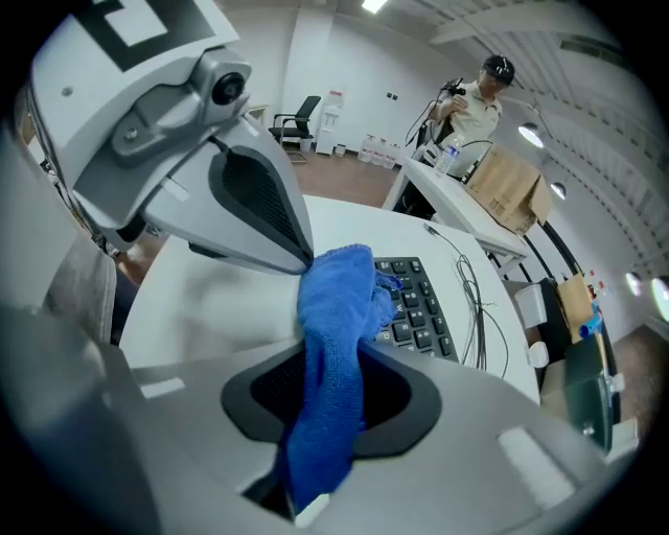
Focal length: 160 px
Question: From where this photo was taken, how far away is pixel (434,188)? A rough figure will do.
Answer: 54 centimeters

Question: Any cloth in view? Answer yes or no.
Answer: yes

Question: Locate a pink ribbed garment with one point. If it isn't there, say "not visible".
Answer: not visible

